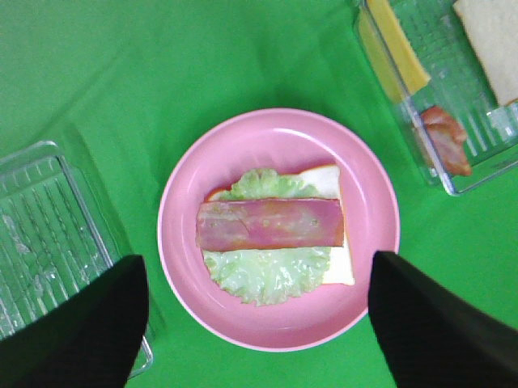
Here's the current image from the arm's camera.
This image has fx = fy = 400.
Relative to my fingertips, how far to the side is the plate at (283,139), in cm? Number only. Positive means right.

2.8

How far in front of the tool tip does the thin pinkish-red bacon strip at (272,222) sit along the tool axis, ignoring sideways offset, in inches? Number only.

8.1

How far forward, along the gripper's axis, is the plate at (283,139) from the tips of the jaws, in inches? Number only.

9.9

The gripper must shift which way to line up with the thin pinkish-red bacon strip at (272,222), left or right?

right

